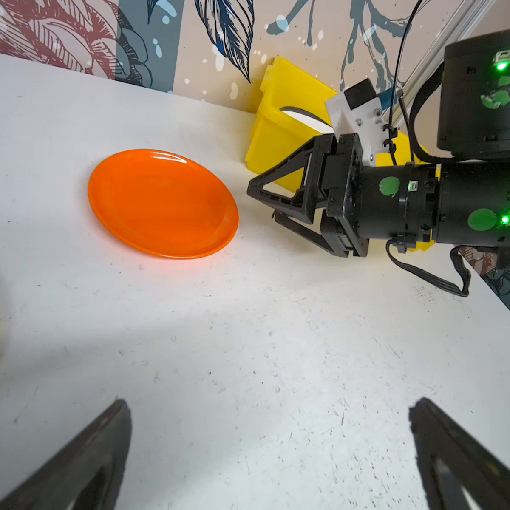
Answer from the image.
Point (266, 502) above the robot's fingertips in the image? no
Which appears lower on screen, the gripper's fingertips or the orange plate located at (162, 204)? the gripper's fingertips
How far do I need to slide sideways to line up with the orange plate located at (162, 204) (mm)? 118 mm left
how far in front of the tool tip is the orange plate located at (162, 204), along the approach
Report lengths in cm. 24.1 cm
